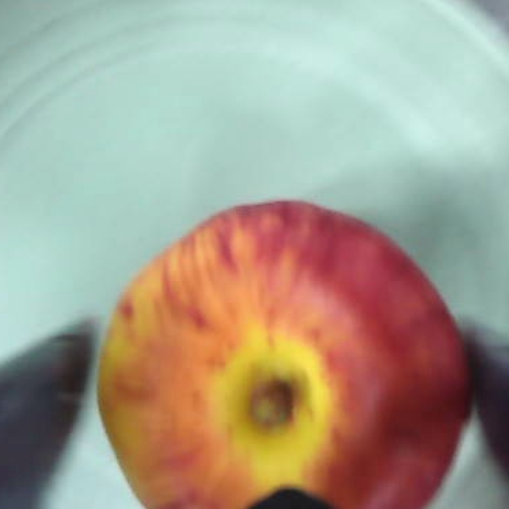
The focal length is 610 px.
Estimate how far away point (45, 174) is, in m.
0.19
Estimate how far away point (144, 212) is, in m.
0.18
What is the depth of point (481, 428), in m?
0.12
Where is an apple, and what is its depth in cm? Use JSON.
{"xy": [283, 352], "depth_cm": 10.5}
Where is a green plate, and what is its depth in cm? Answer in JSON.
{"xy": [158, 76], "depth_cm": 19.2}
